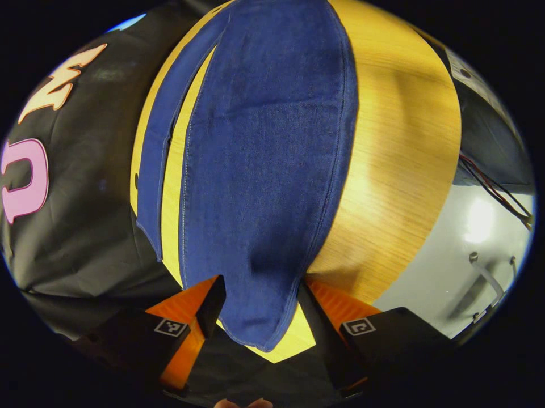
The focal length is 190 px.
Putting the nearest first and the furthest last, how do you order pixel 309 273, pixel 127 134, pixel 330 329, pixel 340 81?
pixel 330 329
pixel 340 81
pixel 309 273
pixel 127 134

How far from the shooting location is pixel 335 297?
3.91 inches

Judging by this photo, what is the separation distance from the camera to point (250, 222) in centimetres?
16.7

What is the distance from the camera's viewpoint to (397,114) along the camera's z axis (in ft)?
0.279

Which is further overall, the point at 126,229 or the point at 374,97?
the point at 126,229

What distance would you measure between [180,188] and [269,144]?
0.559 feet

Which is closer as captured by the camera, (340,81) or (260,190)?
(340,81)

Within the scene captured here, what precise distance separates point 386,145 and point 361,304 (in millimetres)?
113

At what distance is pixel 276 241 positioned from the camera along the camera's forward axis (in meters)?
0.151

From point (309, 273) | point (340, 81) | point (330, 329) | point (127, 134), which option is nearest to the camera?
point (330, 329)

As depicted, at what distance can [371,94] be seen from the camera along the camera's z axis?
9.2cm

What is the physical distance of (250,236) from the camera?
168 mm

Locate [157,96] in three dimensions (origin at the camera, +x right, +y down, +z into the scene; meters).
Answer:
(-0.302, -0.332, 0.331)

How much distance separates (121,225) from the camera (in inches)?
23.97

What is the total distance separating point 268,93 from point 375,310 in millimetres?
204

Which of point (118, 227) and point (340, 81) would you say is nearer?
point (340, 81)

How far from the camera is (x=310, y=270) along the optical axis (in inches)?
5.43

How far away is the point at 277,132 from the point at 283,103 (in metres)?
0.031

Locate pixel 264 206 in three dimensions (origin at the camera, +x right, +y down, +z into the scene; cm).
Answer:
(-0.7, 0.2, 15.5)

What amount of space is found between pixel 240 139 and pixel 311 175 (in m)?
0.084

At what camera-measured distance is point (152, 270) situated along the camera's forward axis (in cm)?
72.4

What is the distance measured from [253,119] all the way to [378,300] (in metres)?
0.205

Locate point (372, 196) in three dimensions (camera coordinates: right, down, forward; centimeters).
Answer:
(6.6, -0.6, 10.7)
